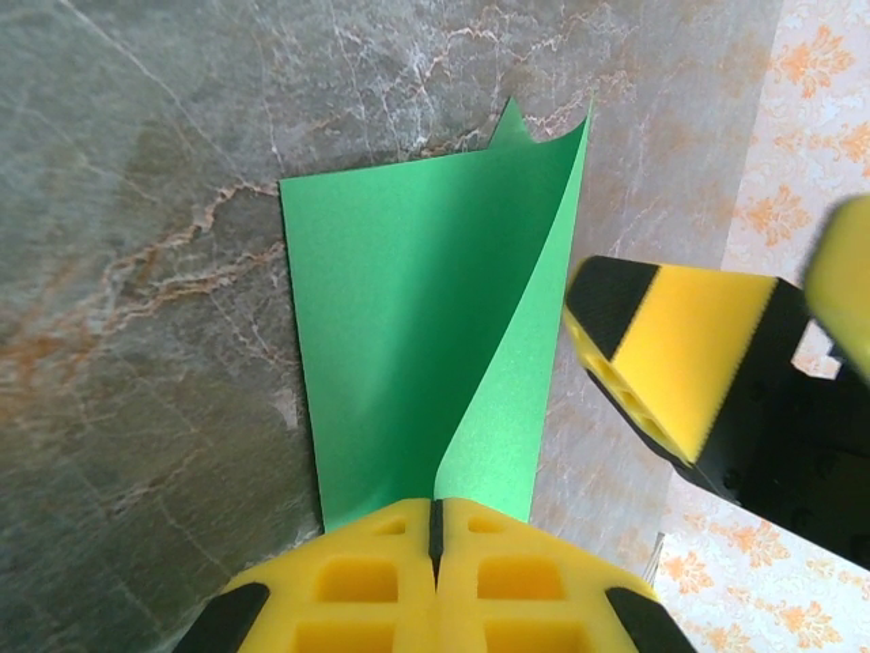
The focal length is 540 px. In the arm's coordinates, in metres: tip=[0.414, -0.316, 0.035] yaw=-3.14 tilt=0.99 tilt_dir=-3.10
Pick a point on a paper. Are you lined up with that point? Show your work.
Paper: at (422, 340)
Where the gripper would land if it went straight down: (376, 498)
Error right in the image ≈ 0.016 m
Error up in the image ≈ 0.026 m
Image right, in the arm's axes = (cos(yaw), sin(yaw)) = (cos(-3.14), sin(-3.14)) = (-1.000, -0.002)
Image up, in the arm's axes = (-sin(yaw), cos(yaw)) = (0.002, -1.000)
Move = error right · image right + error up · image up = 0.016 · (-1.000, -0.002) + 0.026 · (0.002, -1.000) = (-0.016, -0.026) m
Target = tip + move = (0.414, -0.316) + (-0.016, -0.026) = (0.398, -0.342) m
Length of the move = √((-0.016)² + (-0.026)²) = 0.031 m
Lined up (within 0.02 m)? 0.031 ≥ 0.02, so no
